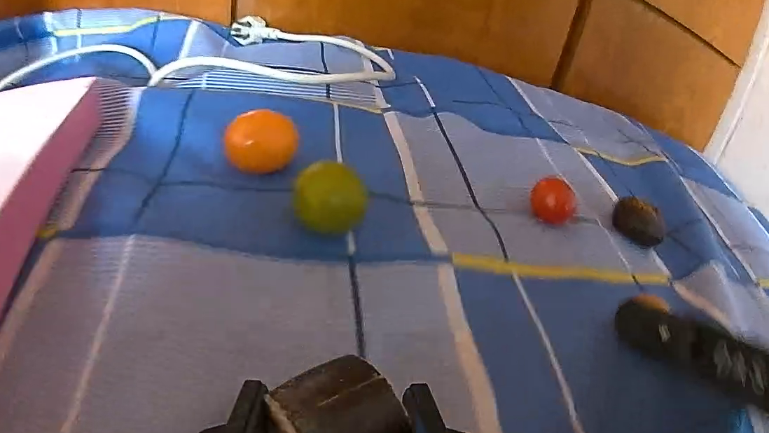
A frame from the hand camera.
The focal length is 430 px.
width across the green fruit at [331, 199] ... 3.2 cm
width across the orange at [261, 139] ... 3.8 cm
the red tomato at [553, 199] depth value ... 22.1 cm
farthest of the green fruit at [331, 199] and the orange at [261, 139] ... the orange
